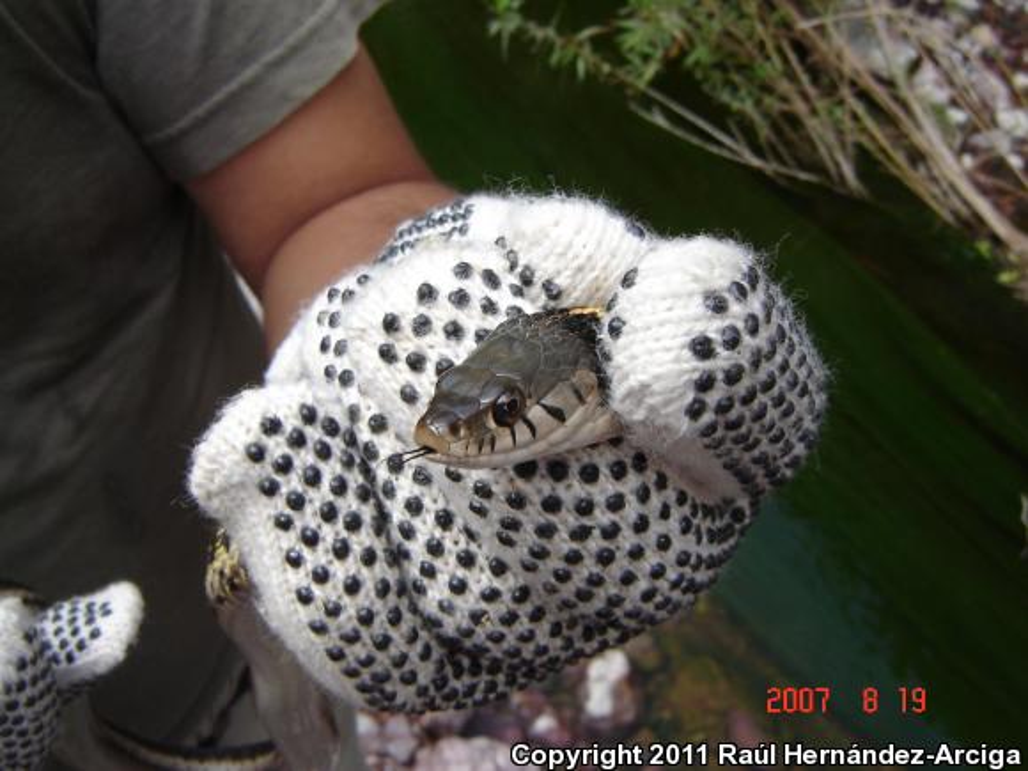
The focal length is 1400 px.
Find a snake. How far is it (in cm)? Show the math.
Location: (521, 394)
Endpoints: (404, 458), (598, 351)
Size in pixels = sqrt((598 - 404)**2 + (458 - 351)**2) = 222 px
True size ~ 4.0 cm
Depth = focal length * true size / size in pixels = 1400 * 4.0 / 222 = 25.2 cm
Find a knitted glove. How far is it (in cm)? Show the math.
Location: (520, 527)
Endpoints: (254, 575), (796, 319)
Size in pixels = sqrt((796 - 254)**2 + (575 - 319)**2) = 599 px
True size ~ 11.3 cm
Depth = focal length * true size / size in pixels = 1400 * 11.3 / 599 = 26.4 cm
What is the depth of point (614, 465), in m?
0.259
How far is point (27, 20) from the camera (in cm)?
29.2
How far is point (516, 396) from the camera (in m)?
0.250
